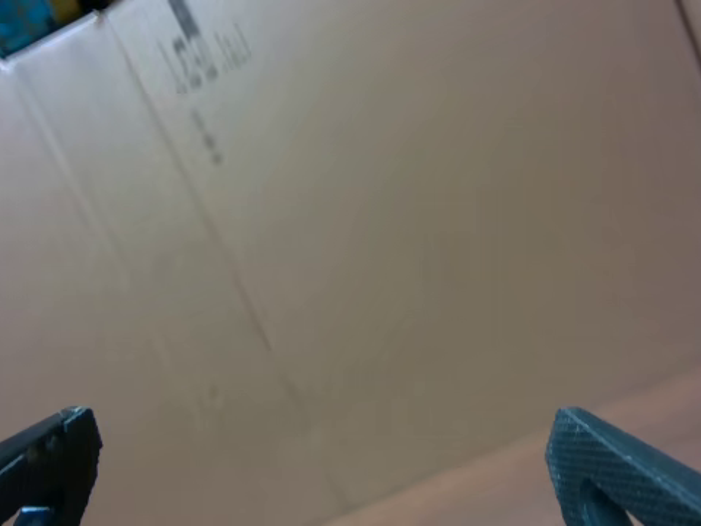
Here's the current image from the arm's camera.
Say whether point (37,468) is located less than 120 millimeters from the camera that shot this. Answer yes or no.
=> Yes.
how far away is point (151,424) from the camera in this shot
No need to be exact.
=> 660 millimeters.
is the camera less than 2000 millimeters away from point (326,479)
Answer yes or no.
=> Yes.
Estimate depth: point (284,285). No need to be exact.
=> 648 millimeters.
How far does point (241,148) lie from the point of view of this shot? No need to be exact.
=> 627 millimeters.
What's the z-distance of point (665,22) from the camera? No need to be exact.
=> 636 millimeters.
